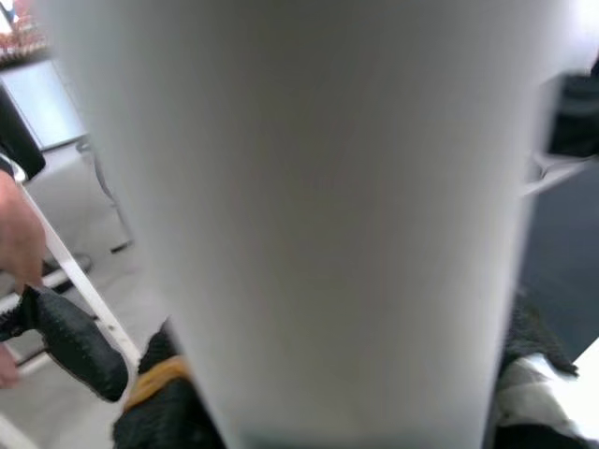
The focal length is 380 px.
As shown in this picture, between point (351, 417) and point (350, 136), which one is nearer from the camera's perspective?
point (350, 136)

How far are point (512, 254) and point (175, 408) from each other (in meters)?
0.064

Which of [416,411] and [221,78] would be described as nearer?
[221,78]

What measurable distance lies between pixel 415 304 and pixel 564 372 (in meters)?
0.030

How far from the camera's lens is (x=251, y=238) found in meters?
0.054

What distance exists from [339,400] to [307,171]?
0.043 m

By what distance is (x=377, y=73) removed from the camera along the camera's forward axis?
47mm

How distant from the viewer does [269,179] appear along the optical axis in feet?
0.165

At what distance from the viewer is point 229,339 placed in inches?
2.46

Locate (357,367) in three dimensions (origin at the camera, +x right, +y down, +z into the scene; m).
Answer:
(0.009, 0.024, 0.063)

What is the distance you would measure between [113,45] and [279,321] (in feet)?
0.148

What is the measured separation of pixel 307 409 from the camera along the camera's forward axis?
0.068m

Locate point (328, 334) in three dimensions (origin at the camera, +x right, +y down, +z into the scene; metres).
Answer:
(0.004, 0.018, 0.059)

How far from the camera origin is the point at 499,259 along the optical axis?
0.062 m

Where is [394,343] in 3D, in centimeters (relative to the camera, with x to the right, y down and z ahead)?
(1.5, 2.0, 6.1)

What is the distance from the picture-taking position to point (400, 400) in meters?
0.068

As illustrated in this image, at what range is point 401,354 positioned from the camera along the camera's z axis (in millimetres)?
63

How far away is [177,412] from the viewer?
6.4 cm

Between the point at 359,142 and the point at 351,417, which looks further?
the point at 351,417

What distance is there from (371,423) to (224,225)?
0.048 metres
